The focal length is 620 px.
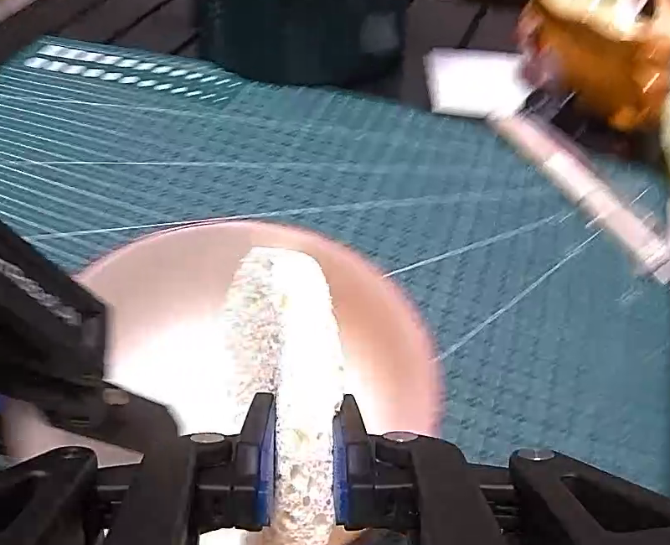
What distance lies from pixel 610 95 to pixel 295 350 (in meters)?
0.300

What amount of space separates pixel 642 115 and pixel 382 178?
16.4cm

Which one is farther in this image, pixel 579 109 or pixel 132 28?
pixel 132 28

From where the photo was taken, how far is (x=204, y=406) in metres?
0.194

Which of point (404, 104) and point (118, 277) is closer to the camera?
point (118, 277)

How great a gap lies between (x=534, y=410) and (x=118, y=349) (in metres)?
0.154

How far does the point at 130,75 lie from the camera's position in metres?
0.388

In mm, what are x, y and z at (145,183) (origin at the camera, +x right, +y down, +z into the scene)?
(-99, -47, 312)

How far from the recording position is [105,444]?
0.159m

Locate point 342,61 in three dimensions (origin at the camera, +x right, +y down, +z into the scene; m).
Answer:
(0.006, -0.132, 0.376)

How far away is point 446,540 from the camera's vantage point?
0.214 ft

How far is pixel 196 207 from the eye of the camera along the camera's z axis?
30.0 centimetres

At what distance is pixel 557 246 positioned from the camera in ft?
0.945

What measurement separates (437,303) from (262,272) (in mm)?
123

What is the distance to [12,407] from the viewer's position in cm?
14.9

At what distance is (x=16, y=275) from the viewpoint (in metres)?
0.117

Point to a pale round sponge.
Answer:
[280,350]

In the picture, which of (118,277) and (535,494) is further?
(118,277)
